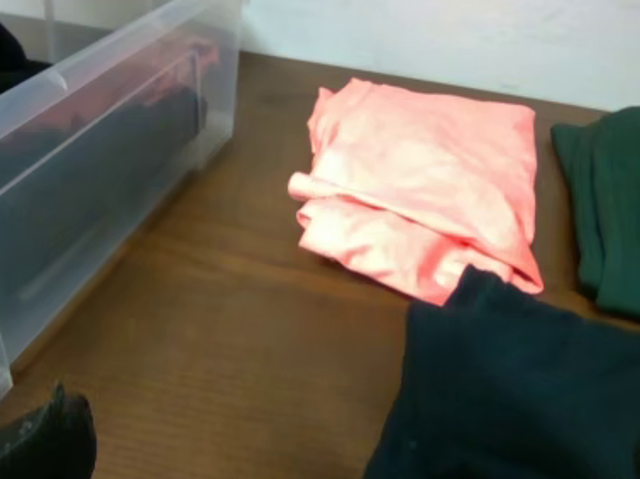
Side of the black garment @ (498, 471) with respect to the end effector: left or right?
right
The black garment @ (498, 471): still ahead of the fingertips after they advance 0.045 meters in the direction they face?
yep
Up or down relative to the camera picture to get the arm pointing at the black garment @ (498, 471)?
down
